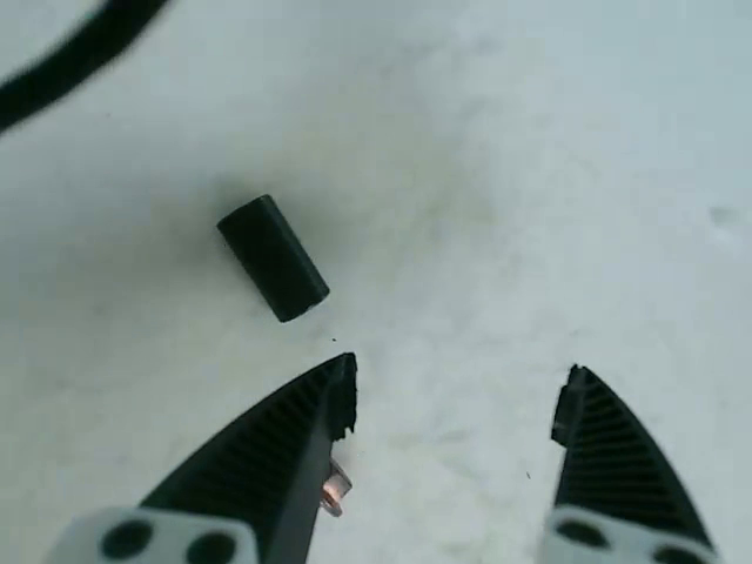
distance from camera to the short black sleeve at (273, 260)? 15.3 centimeters
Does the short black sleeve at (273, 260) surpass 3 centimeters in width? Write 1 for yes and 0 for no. 0
